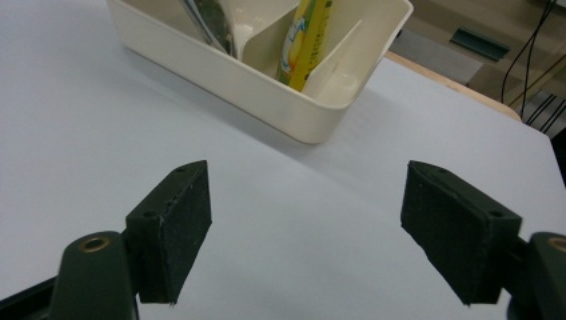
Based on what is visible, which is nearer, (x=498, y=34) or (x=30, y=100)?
(x=30, y=100)

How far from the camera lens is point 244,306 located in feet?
0.50

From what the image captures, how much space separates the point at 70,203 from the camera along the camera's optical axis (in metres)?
0.17

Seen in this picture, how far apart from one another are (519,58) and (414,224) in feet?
4.66

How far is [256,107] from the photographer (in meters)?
0.23

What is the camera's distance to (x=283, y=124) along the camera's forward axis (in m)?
0.23

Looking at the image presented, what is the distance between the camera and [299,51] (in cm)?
19.8

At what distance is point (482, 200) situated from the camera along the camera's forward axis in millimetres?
73

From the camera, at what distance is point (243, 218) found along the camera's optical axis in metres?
0.18

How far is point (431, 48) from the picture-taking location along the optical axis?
74.05 inches

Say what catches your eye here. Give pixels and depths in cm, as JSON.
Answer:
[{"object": "yellow spouted pouch", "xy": [303, 40], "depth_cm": 19.2}, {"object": "silver pouch", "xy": [210, 23], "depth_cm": 20.1}, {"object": "cream bin", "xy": [267, 80], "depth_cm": 20.1}]

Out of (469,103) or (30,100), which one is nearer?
(30,100)

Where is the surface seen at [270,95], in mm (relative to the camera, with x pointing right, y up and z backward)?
(-9, 46, -210)

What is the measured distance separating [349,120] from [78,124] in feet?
0.71

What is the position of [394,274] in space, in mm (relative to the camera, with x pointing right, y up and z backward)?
(72, -74, -186)

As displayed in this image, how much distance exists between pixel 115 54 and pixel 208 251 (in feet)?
0.66

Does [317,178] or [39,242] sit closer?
[39,242]

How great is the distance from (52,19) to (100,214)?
0.710 feet
